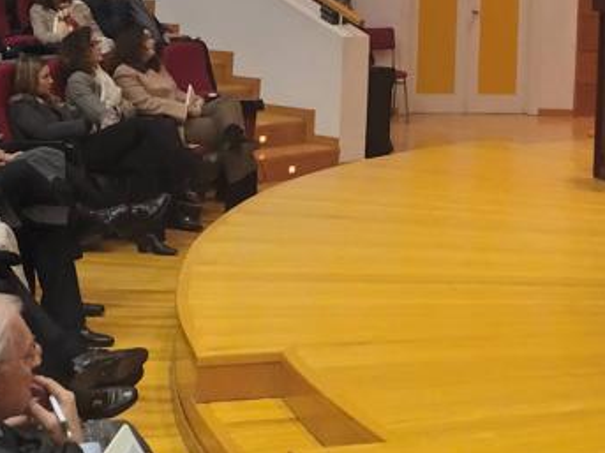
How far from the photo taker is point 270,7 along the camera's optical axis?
31.1 ft

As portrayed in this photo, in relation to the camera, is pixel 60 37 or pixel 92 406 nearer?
pixel 92 406

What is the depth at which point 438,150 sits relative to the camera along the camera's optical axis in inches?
322

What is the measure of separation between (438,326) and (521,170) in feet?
10.2

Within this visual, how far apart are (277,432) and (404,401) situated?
37cm

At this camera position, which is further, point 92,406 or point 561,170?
point 561,170

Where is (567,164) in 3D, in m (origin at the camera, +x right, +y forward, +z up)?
(1.31, 7.75, 0.31)

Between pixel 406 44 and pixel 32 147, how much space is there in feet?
20.6

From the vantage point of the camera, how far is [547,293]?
4.95 meters

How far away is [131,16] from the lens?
26.6ft

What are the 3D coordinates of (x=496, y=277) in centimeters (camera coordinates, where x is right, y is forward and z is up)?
(64, 517, -17)

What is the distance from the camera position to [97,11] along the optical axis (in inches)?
314

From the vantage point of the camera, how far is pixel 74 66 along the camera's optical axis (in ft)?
21.5

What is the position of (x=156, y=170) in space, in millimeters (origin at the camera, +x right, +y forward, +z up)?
(-610, 6647, 236)

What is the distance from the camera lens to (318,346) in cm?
428

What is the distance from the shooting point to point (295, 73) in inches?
371

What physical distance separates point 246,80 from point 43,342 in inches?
211

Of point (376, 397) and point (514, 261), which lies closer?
point (376, 397)

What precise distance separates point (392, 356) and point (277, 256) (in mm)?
1335

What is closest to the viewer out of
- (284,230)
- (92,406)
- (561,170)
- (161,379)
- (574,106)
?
(92,406)

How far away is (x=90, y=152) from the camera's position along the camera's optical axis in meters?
6.50

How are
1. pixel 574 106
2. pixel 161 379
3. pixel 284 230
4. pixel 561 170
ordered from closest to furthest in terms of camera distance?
pixel 161 379
pixel 284 230
pixel 561 170
pixel 574 106

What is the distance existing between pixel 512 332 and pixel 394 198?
2.23 metres
